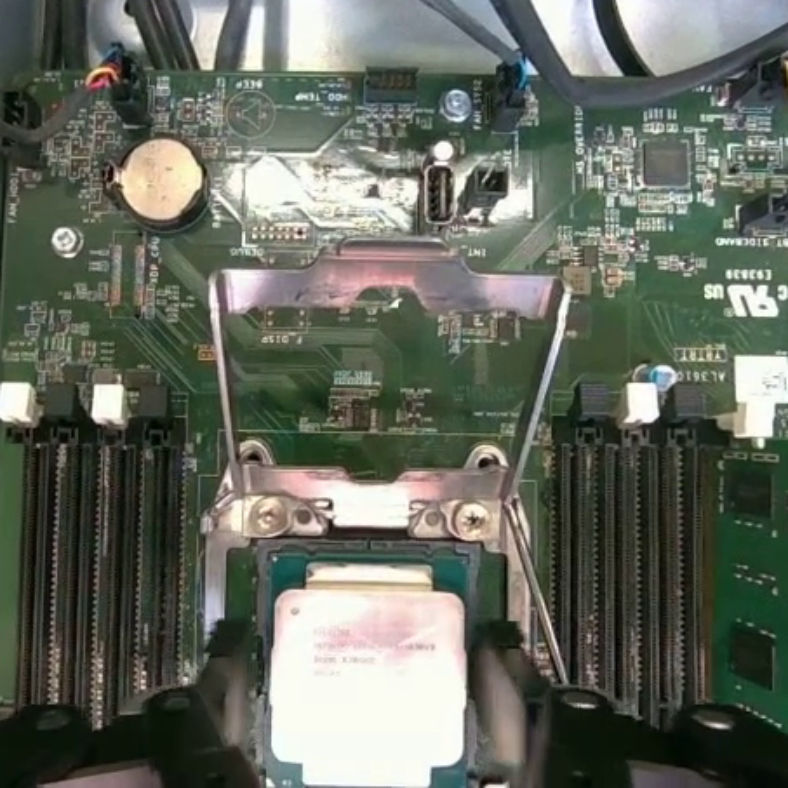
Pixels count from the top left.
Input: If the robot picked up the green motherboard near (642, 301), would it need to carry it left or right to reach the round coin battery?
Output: Left
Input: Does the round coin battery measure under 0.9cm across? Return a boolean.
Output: False
